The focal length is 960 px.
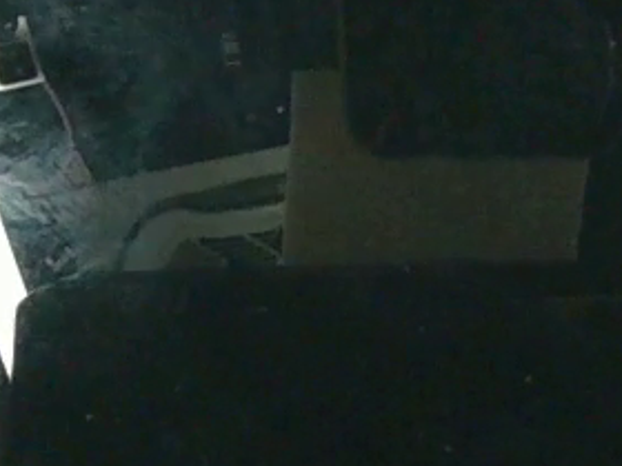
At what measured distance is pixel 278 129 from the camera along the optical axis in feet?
0.268

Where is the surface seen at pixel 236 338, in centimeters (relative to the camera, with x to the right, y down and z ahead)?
(-0.6, 0.9, 8.6)

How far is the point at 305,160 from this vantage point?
82mm

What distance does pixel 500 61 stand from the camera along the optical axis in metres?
0.078

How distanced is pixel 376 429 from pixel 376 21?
35mm

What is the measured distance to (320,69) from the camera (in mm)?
80

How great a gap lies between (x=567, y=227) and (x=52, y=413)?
0.049m

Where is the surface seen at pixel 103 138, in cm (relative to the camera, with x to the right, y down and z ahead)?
(-1.7, -0.8, 8.4)

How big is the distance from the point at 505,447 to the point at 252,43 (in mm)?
41

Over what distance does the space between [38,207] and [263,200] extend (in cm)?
1.9

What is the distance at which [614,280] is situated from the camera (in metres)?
0.081

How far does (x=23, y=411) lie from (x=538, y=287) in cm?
4.8

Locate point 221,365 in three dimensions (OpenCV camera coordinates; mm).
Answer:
(-8, 12, 86)

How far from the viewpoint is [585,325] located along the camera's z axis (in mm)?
82

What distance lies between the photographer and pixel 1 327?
88mm

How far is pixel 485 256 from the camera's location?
0.267 feet

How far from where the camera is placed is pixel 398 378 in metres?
0.084
